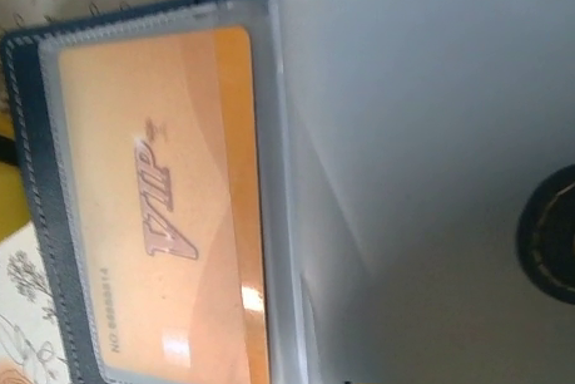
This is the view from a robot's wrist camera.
How far is the gold-orange card at (x=160, y=106) from where the picture was taken in centimeters? 11.1
Can u tell how long the gold-orange card at (x=160, y=106) is
I need it in centimeters. 8.6
